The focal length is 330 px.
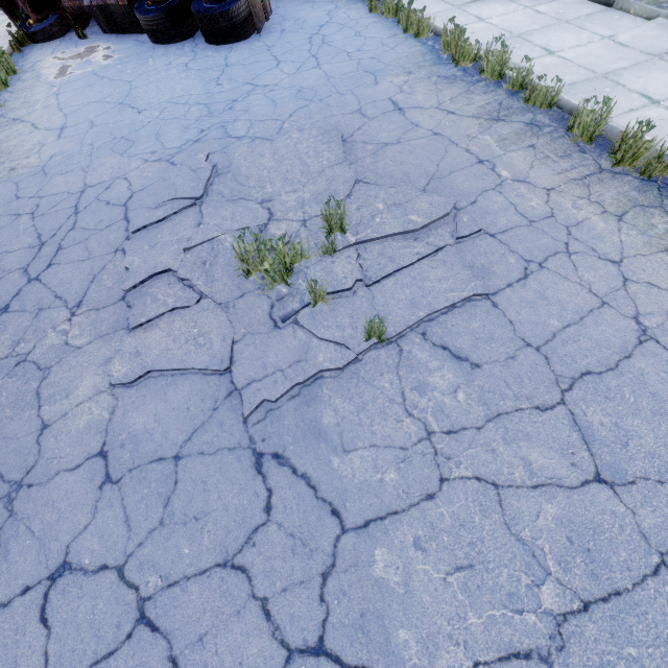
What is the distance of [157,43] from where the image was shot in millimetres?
7797

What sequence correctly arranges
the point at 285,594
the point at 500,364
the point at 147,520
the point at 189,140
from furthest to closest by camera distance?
1. the point at 189,140
2. the point at 500,364
3. the point at 147,520
4. the point at 285,594

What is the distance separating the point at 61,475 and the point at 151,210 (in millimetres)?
3135

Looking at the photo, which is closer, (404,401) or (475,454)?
(475,454)

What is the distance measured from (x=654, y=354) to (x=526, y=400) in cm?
109

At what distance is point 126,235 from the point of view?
4.06 m

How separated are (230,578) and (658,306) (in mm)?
3846

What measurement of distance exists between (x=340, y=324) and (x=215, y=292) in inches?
53.2

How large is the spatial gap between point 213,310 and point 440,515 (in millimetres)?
2554

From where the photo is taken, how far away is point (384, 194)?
391 centimetres

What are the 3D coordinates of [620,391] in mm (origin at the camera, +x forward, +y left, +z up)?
(2441, -2094, -423)

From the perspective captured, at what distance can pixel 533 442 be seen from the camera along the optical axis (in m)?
2.32

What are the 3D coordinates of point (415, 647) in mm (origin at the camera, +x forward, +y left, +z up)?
(1826, -448, -1715)

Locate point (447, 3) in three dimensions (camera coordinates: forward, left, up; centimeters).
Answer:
(724, -245, 716)

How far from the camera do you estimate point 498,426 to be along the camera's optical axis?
240 centimetres

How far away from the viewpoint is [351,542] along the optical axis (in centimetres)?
212

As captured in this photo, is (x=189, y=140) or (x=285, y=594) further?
(x=189, y=140)

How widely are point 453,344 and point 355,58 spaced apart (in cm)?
621

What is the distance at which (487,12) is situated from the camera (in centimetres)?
673

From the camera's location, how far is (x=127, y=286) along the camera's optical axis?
11.3 feet

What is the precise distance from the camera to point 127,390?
9.48ft

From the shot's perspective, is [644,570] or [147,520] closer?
[644,570]

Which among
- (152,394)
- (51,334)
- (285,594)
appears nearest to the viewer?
(285,594)
